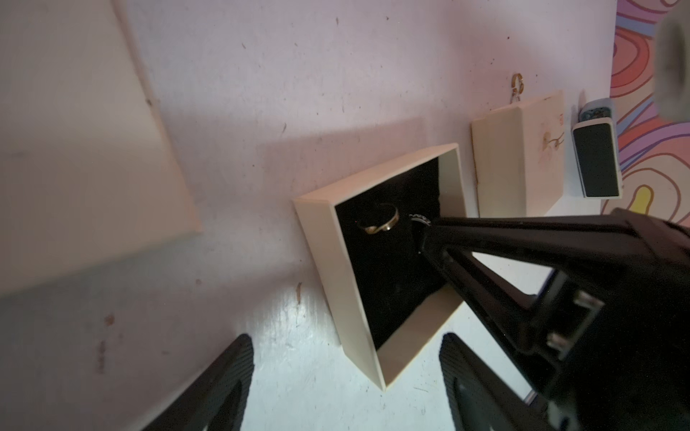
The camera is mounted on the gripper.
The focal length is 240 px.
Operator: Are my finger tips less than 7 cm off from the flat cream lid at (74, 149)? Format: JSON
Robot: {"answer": false}
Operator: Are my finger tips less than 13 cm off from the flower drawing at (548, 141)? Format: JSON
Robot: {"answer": false}
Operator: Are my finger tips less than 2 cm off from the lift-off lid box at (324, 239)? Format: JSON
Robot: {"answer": false}
